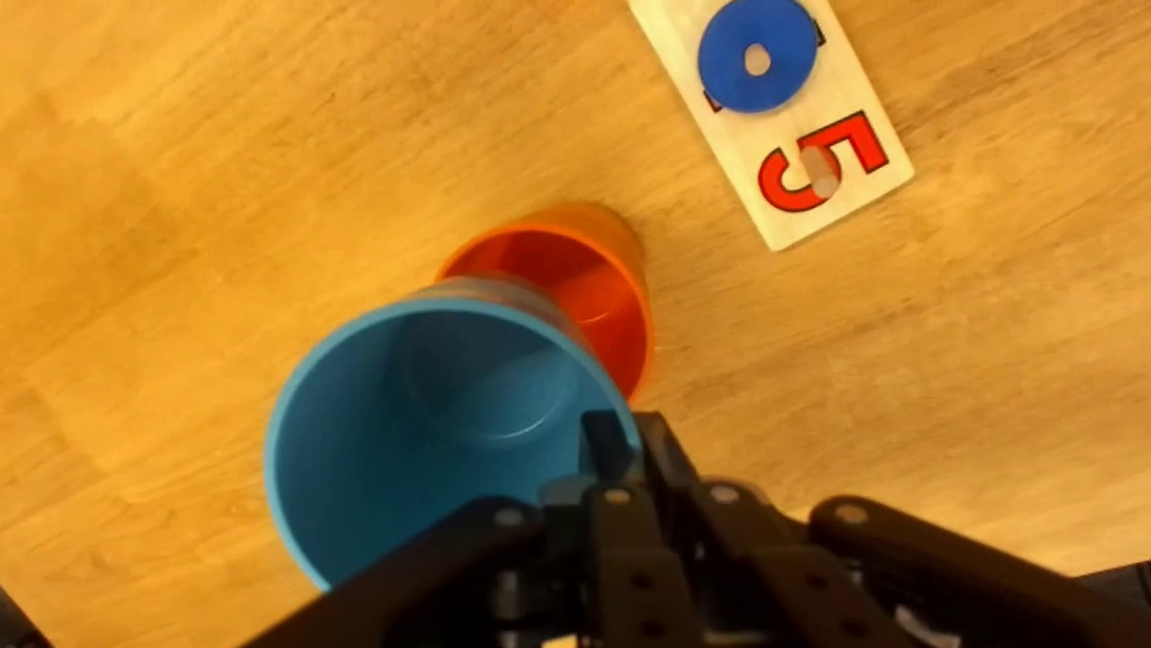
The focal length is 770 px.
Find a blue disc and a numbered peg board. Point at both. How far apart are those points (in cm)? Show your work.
Blue disc: at (767, 87), depth: about 26.0 cm
Numbered peg board: at (832, 119), depth: about 26.7 cm
Gap in the image plane: about 2.6 cm
Depth gap = 26.7 - 26.0 = 0.7 cm
Straight-line distance = sqrt(gap in the image plane^2 + depth gap^2) = sqrt(2.6^2 + 0.7^2) = 2.7 cm
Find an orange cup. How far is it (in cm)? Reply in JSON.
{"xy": [571, 260], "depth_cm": 28.8}
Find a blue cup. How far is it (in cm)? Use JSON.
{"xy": [435, 400], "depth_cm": 23.6}
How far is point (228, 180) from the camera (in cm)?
34.8
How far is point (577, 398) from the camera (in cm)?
23.3
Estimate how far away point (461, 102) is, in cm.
30.6
